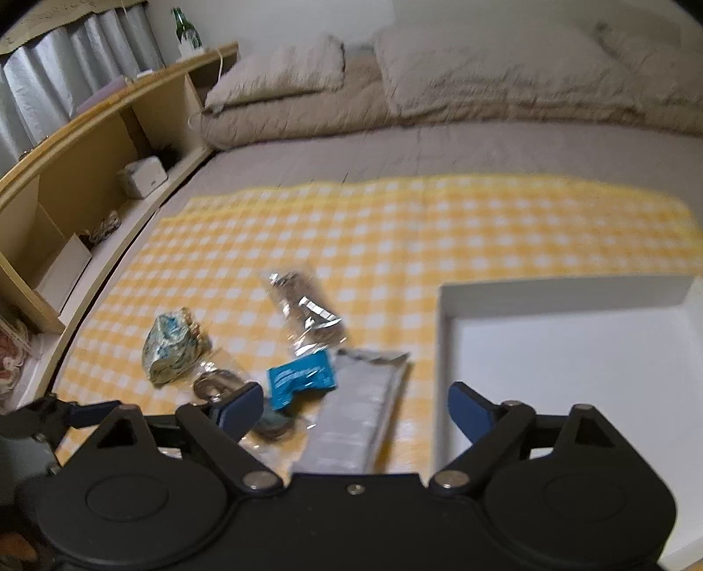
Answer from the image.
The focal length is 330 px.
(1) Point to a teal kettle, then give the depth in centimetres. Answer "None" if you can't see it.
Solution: None
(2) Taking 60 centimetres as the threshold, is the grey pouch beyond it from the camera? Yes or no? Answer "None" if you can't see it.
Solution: no
